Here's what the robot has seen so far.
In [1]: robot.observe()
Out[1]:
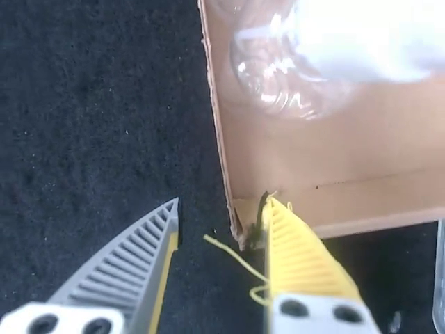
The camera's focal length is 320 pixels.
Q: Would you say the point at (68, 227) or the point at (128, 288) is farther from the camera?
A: The point at (68, 227)
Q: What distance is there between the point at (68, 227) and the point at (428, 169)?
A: Approximately 8.0 inches
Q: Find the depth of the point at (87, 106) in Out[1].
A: Approximately 6.6 inches
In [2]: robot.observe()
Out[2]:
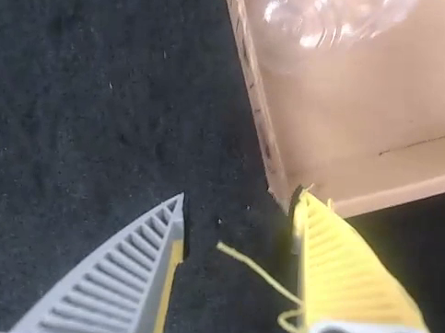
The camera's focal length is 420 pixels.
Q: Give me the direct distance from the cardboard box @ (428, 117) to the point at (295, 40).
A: Approximately 2.7 inches
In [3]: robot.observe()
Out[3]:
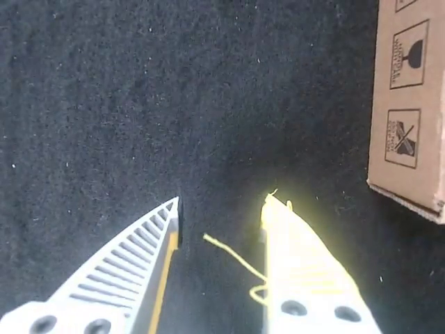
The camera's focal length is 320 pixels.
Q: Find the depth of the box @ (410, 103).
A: Approximately 4.8 inches
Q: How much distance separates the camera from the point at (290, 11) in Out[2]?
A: Approximately 6.9 inches
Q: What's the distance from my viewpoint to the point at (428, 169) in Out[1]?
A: Approximately 7.0 inches
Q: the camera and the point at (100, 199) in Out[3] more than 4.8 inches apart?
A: Yes
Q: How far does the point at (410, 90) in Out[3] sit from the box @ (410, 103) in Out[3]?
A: Approximately 0.2 inches
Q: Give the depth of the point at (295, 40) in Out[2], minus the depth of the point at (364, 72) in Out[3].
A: 1.0 inches
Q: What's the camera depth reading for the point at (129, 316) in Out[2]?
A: Approximately 3.4 inches
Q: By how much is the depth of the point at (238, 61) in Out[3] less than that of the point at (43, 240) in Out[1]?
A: 1.1 inches
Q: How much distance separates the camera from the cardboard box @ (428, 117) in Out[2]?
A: Approximately 7.2 inches
